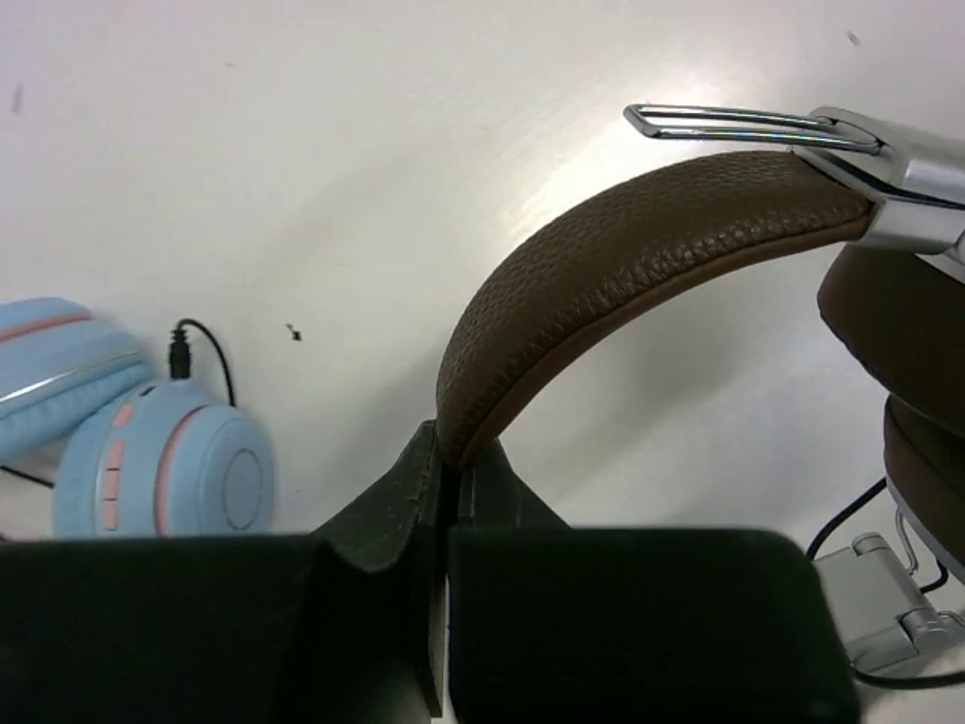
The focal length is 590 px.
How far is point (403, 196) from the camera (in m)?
0.268
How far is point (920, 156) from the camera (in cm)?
9.0
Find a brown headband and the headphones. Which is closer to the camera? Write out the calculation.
Brown headband: pixel (691, 222), depth ≈ 9.2 cm
Headphones: pixel (162, 460), depth ≈ 21.0 cm
Compare the depths: 9.2 < 21.0
Closer: brown headband
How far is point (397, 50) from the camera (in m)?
0.262
